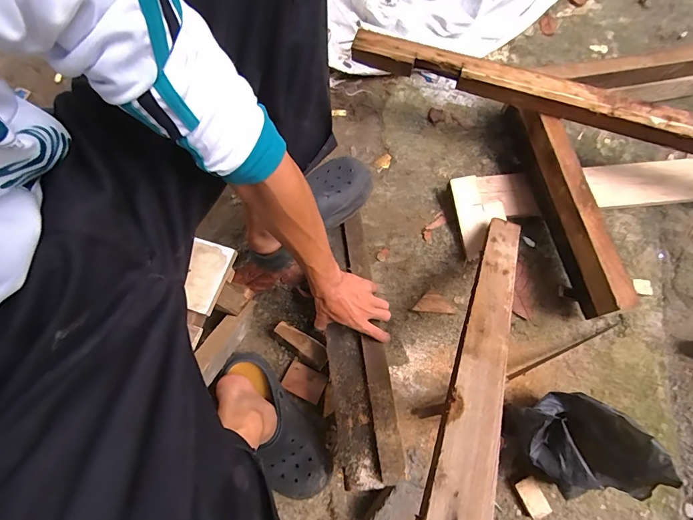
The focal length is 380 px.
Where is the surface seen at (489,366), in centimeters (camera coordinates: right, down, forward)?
(17.7, 13.2, 46.9)

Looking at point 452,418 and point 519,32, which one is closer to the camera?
point 452,418

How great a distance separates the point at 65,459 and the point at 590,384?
0.816m

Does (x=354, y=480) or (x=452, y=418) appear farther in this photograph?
(x=354, y=480)

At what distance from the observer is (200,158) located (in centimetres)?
33.8

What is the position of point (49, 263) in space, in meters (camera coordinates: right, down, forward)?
(-0.244, 0.002, 0.310)

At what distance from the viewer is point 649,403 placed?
71.4 centimetres

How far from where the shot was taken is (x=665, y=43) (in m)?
1.006

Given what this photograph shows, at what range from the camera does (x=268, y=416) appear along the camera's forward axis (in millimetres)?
593

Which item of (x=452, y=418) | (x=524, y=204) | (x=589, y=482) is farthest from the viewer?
(x=524, y=204)

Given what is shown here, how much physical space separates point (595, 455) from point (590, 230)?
36.5cm

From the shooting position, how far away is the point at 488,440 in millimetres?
394

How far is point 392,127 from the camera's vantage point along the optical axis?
35.93 inches

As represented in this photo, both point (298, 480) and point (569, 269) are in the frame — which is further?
point (569, 269)

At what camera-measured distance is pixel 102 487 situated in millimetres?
287

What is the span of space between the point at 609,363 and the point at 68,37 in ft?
3.008

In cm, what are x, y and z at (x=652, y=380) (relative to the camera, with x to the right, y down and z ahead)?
(59.2, 23.3, 73.0)

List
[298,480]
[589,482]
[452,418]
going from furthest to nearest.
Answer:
1. [298,480]
2. [589,482]
3. [452,418]

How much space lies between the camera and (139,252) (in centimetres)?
39.5

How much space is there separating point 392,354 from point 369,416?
0.175 metres

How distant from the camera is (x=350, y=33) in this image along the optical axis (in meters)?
0.963

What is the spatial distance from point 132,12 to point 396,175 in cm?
69.4

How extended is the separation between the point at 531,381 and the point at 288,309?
0.503 metres
